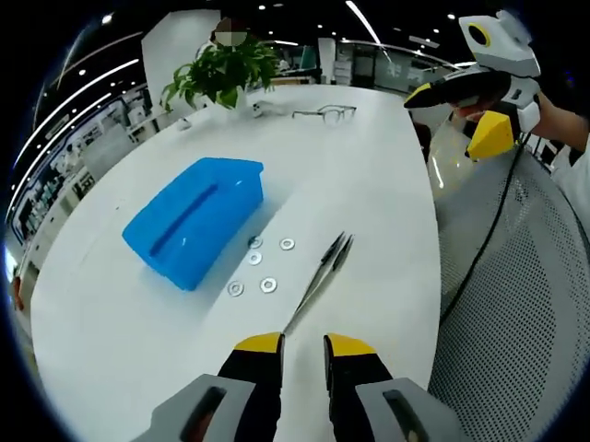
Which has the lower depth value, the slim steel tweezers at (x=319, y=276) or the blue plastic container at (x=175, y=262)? the blue plastic container
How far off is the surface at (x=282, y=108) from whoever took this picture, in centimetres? 61.1 centimetres
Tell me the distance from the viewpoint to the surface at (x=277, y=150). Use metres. 0.357 metres
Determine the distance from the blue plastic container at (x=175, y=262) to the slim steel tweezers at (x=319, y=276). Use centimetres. 13.3 centimetres
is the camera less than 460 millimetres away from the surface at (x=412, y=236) yep
